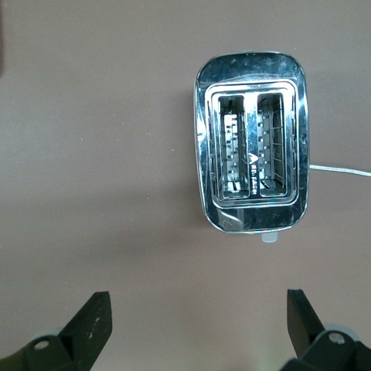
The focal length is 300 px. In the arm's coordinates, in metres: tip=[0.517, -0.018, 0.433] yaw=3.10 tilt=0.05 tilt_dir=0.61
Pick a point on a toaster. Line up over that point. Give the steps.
Toaster: pixel (251, 143)
Going straight down, the gripper lands at: (216, 202)
Gap right in the picture: about 0.050 m
Gap up in the picture: about 0.081 m
Picture right, in the arm's axes = (cos(yaw), sin(yaw)) = (cos(3.10), sin(3.10)) = (-0.999, 0.042)
Picture up, in the arm's axes = (-sin(yaw), cos(yaw)) = (-0.042, -0.999)
Move = gap right * picture right + gap up * picture up = 0.050 * (-0.999, 0.042) + 0.081 * (-0.042, -0.999) = (-0.053, -0.079) m
Target = tip + move = (0.517, -0.018) + (-0.053, -0.079) = (0.464, -0.097) m
Length of the move = sqrt((-0.053)^2 + (-0.079)^2) = 0.095 m
Lined up to begin with (within 0.02 m)? 0.095 >= 0.02, so no
